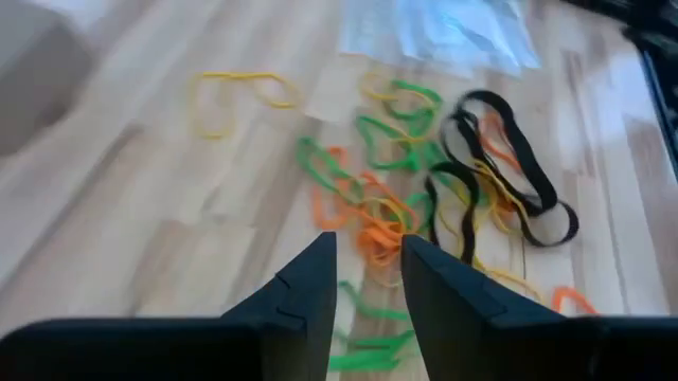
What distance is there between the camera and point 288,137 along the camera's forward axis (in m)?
0.305

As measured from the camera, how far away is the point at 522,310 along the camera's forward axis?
0.061 metres

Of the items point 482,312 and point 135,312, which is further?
point 135,312

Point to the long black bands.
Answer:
(509, 181)

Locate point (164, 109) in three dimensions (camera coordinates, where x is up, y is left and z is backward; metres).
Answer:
(0.072, 0.152, -0.294)

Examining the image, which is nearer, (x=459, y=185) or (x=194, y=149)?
(x=194, y=149)

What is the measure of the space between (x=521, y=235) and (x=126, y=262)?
1.028 ft

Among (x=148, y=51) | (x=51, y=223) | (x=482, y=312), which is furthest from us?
(x=148, y=51)

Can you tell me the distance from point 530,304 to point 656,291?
34.6 cm

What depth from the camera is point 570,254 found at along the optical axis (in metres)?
0.302

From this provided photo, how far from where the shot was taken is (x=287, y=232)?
263mm

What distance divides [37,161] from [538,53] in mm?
539

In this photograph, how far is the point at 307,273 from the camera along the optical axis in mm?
76

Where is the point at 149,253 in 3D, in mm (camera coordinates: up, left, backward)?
(-42, 133, -237)

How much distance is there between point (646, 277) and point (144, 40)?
1.687 feet

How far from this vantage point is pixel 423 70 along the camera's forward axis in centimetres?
37.9

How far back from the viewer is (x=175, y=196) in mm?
259

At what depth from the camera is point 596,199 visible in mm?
339
